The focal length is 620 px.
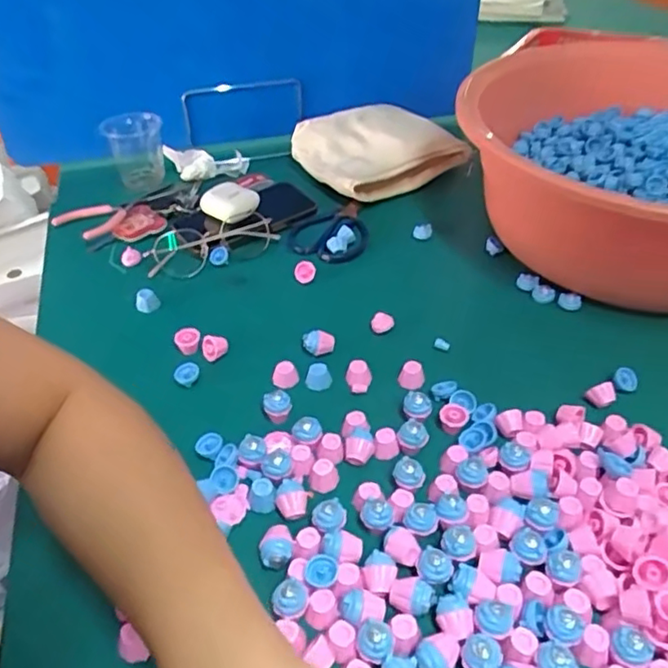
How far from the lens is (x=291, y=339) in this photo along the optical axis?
1.703ft

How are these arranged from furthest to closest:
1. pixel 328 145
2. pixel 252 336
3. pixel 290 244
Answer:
1. pixel 328 145
2. pixel 290 244
3. pixel 252 336

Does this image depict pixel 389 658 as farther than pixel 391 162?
No

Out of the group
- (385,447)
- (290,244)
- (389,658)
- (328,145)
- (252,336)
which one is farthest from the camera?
(328,145)

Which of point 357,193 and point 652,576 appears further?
point 357,193

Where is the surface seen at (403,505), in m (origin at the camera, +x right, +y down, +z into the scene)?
(0.044, 0.108, 0.390)

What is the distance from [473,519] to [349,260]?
0.976 ft

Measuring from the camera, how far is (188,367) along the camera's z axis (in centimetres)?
48.1

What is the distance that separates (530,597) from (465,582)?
36mm

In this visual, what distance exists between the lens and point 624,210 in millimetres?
434

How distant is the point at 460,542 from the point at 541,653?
0.07m

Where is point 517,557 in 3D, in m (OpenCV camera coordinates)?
(0.107, 0.130, 0.359)

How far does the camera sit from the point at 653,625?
0.33 m

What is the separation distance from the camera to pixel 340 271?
1.955 ft

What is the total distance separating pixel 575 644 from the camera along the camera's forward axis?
0.32 meters

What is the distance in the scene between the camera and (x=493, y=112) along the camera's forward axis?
69.2 centimetres

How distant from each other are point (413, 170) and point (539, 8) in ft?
2.57

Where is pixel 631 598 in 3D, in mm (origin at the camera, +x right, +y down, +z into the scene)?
(161, 144, 334)

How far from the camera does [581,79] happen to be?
67.2 centimetres

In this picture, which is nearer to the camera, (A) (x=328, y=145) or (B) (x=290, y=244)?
(B) (x=290, y=244)

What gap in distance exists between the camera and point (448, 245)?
24.56 inches

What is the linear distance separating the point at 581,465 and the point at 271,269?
327 millimetres

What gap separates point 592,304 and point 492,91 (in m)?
0.26
